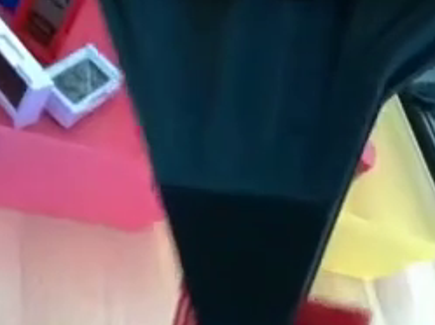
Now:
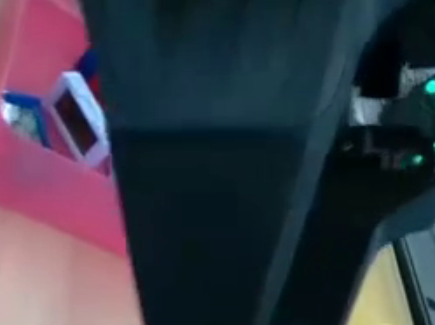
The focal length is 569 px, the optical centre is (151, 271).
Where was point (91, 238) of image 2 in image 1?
[42, 209]
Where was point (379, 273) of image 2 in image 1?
[406, 175]
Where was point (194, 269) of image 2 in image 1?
moved
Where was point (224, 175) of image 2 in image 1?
moved
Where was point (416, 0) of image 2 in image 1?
out of view
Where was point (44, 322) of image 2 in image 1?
out of view
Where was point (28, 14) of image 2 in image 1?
out of view
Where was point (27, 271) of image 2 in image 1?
out of view
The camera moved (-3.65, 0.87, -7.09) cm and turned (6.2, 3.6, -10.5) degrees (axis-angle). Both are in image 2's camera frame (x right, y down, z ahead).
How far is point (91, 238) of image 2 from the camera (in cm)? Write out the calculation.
In image 1: (42, 209)
Lens distortion: small
Without the rotation = (42, 209) rotated by (-6.2, -3.6, 10.5) degrees = (13, 248)
Shift in x = 13 - 91 = -78 px
Pixels from centre = 13 - 151 = -138 px
Depth = (focal length × move right - pixels from centre × move ahead) / shift = (569 × (-3.65) - (-138) × (-7.09)) / (-78) = (-2076.85 - 978.42) / (-78) = -3055.27 / (-78) = 39.2 cm
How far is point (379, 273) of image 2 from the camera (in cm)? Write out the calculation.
In image 1: (406, 175)
Lens distortion: small
Without the rotation = (406, 175) rotated by (-6.2, -3.6, 10.5) degrees = (370, 282)
Shift in x = 370 - 379 = -9 px, too small to triangulate
Depth by eye ≈ 53.4 cm
